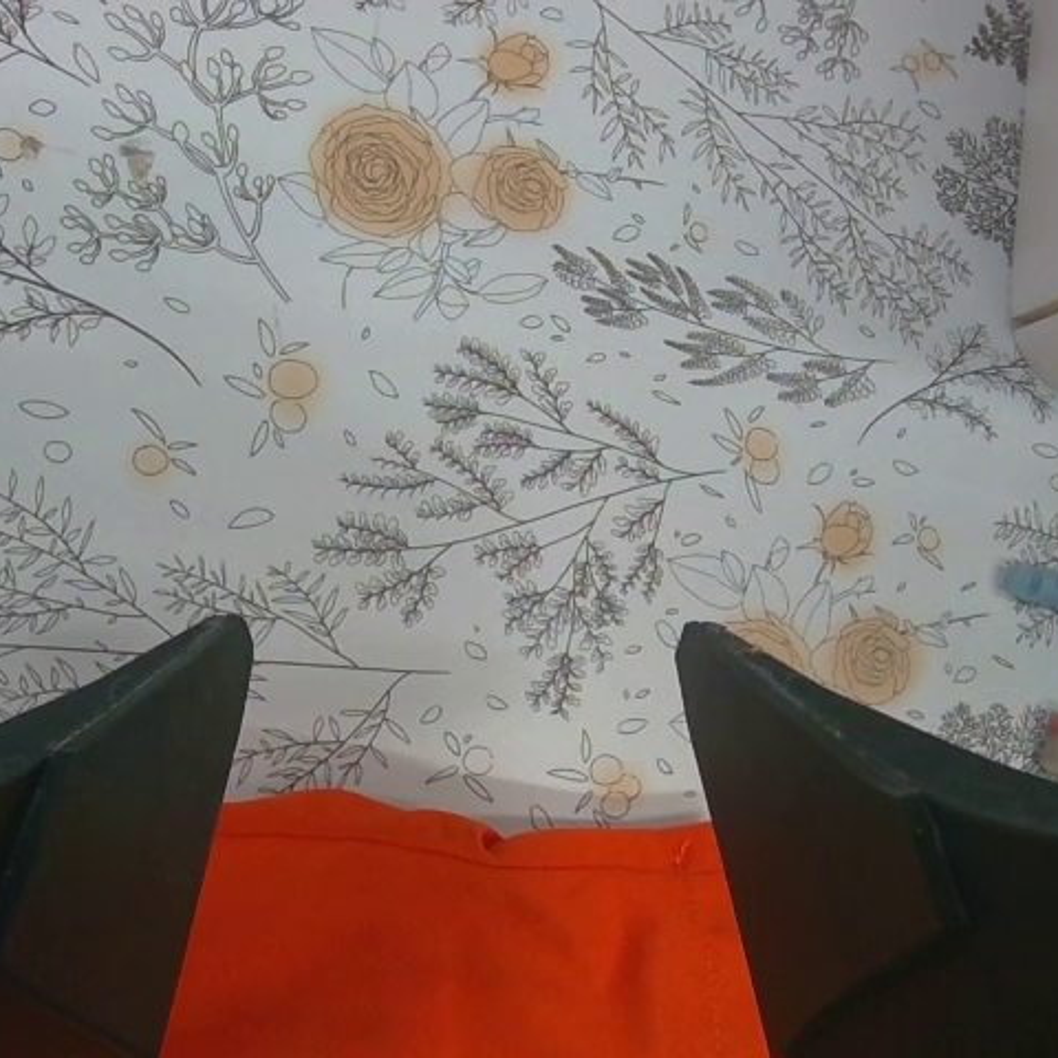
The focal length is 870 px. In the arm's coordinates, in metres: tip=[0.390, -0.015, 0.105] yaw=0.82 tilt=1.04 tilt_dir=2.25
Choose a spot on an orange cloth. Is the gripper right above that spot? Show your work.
Orange cloth: pixel (366, 931)
Where the gripper would land: (388, 649)
Gap right in the picture ≈ -0.008 m
Gap up in the picture ≈ -0.062 m
Picture right, in the arm's axes = (cos(yaw), sin(yaw)) = (cos(0.82), sin(0.82)) = (0.682, 0.731)
Picture up, in the arm's axes = (-sin(yaw), cos(yaw)) = (-0.731, 0.682)
Move = gap right × picture right + gap up × picture up = -0.008 × (0.682, 0.731) + (-0.062) × (-0.731, 0.682) = (0.040, -0.048) m
Target = tip + move = (0.390, -0.015) + (0.040, -0.048) = (0.430, -0.063) m
Distance to move = √(0.040² + (-0.048)²) = 0.062 m
Lined up (within 0.02 m)? 0.062 ≥ 0.02, so no
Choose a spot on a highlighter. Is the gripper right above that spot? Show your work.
Highlighter: pixel (1039, 585)
Where the gripper would land: (388, 649)
Gap right in the picture ≈ 0.200 m
Gap up in the picture ≈ 0.021 m
Picture right, in the arm's axes = (cos(yaw), sin(yaw)) = (cos(0.82), sin(0.82)) = (0.682, 0.731)
Picture up, in the arm's axes = (-sin(yaw), cos(yaw)) = (-0.731, 0.682)
Move = gap right × picture right + gap up × picture up = 0.200 × (0.682, 0.731) + 0.021 × (-0.731, 0.682) = (0.121, 0.161) m
Target = tip + move = (0.390, -0.015) + (0.121, 0.161) = (0.511, 0.146) m
Distance to move = √(0.121² + 0.161²) = 0.201 m
Lined up (within 0.02 m)? 0.201 ≥ 0.02, so no
